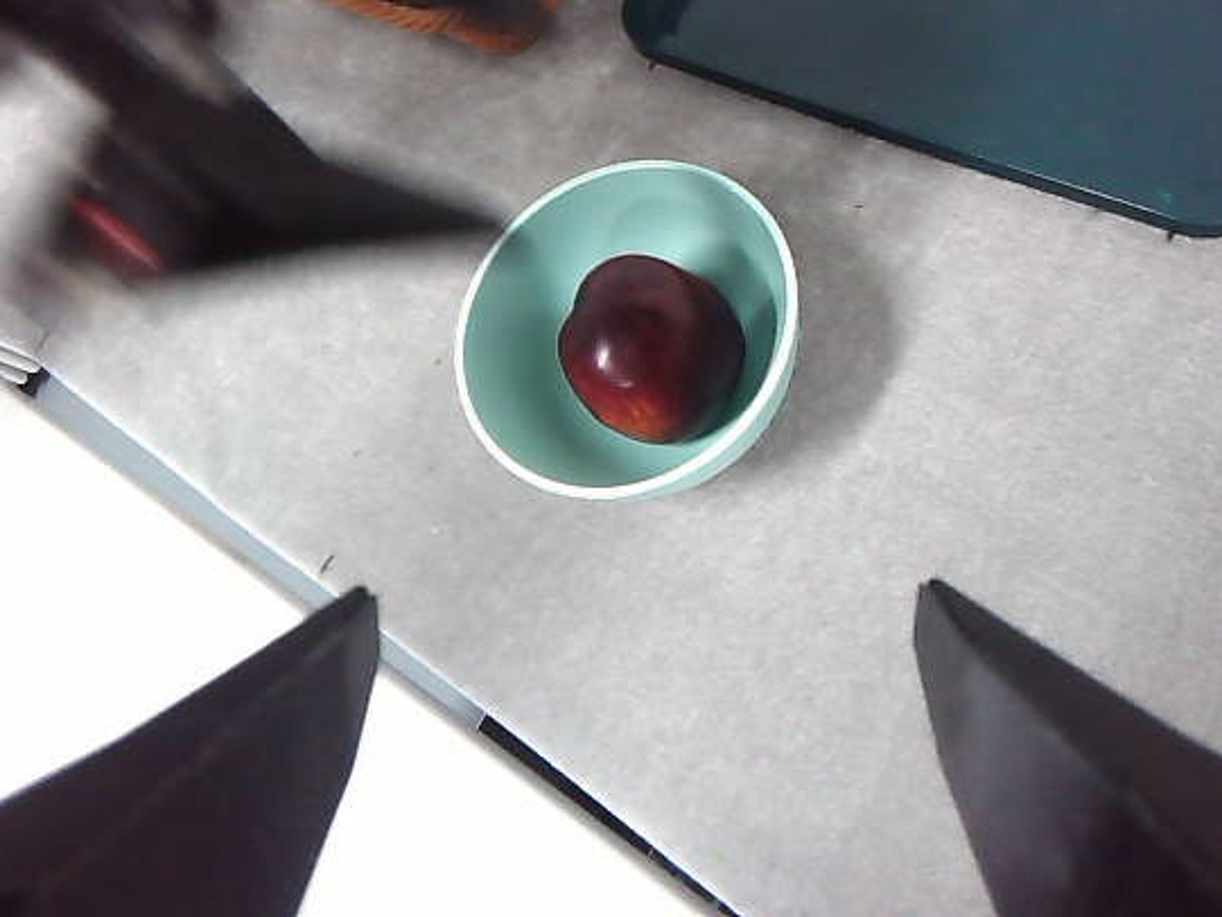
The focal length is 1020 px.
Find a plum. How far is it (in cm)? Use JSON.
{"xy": [653, 346], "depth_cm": 31.9}
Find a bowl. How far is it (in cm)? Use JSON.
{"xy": [513, 319], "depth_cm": 37.9}
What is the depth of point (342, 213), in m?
0.214
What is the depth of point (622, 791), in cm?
33.3
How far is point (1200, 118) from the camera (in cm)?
34.0
